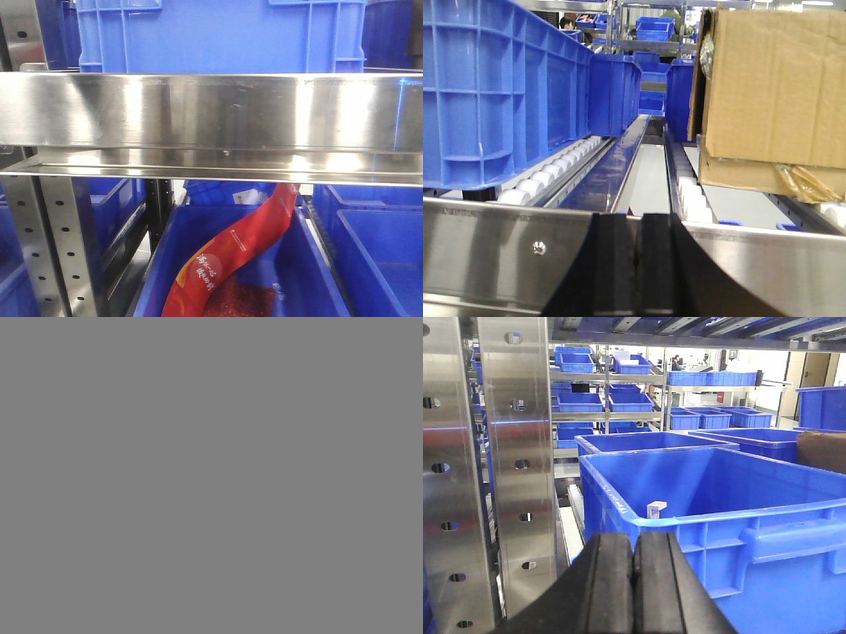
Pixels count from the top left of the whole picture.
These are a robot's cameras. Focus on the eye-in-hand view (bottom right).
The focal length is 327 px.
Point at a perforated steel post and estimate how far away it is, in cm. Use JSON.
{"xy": [515, 449], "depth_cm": 26.3}
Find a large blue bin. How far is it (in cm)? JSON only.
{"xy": [741, 515], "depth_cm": 29.3}
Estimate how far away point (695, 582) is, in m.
0.087
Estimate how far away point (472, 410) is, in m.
0.239
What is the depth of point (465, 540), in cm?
26.1
